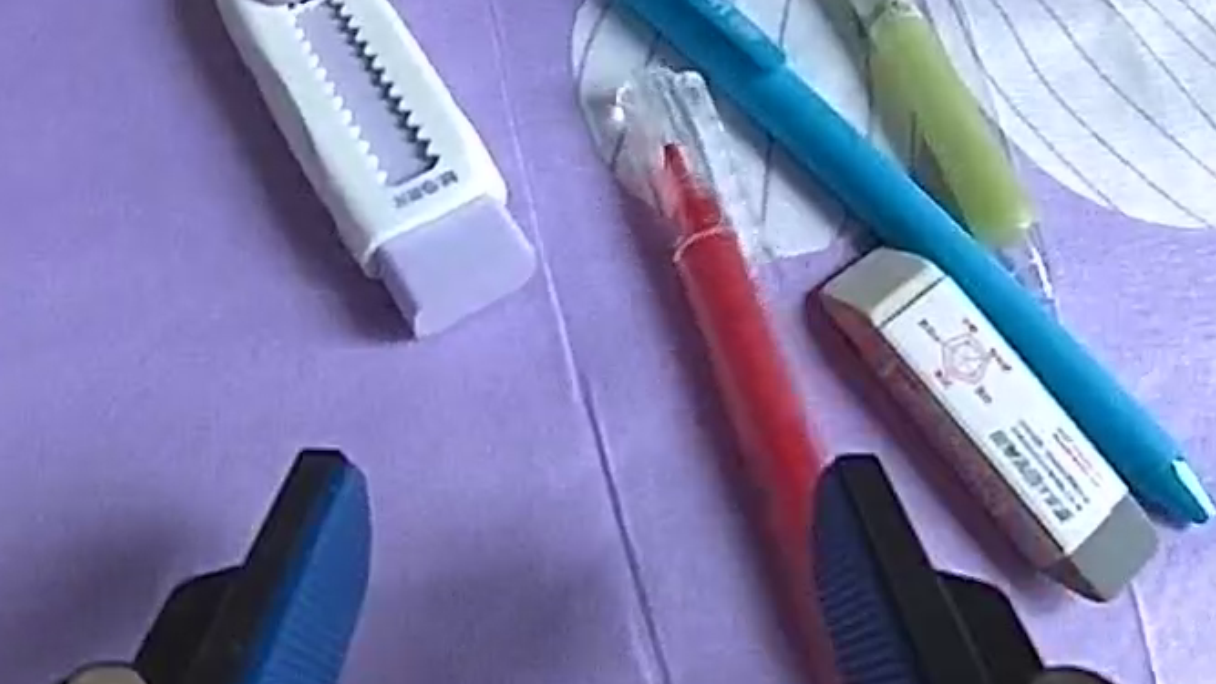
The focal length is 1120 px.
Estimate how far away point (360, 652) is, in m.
0.139
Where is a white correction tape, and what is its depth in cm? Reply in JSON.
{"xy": [365, 121], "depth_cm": 16.3}
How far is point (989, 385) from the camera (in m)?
0.157
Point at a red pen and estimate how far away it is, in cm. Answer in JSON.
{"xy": [730, 285], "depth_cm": 16.6}
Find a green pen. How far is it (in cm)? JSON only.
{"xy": [877, 2], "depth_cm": 19.2}
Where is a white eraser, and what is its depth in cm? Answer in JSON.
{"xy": [987, 422], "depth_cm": 15.4}
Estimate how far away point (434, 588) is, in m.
0.145
